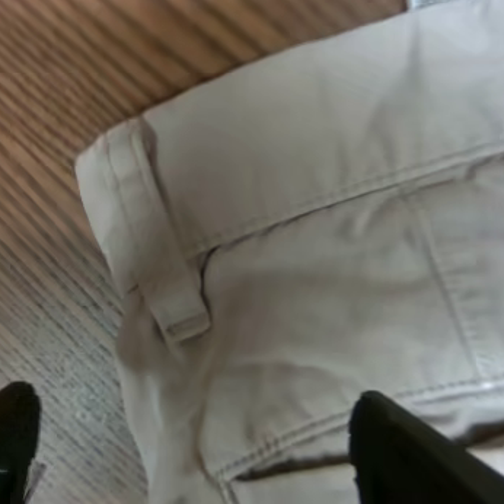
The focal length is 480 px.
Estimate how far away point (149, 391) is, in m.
0.141
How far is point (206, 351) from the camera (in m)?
0.136
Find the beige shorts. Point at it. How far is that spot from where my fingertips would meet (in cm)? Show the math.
Where the fingertips would meet: at (193, 411), depth ≈ 9.5 cm
Beige shorts: at (376, 211), depth ≈ 12.8 cm
Ahead = object depth - fingertip depth = 12.8 - 9.5 = 3.3 cm
Right of the fingertips ≈ 4.9 cm
Down from the fingertips ≈ -4.2 cm
Distance = √(ahead² + right² + down²) = √(3.3² + 4.9² + (-4.2)²) = 7.2 cm
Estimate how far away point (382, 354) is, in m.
0.133
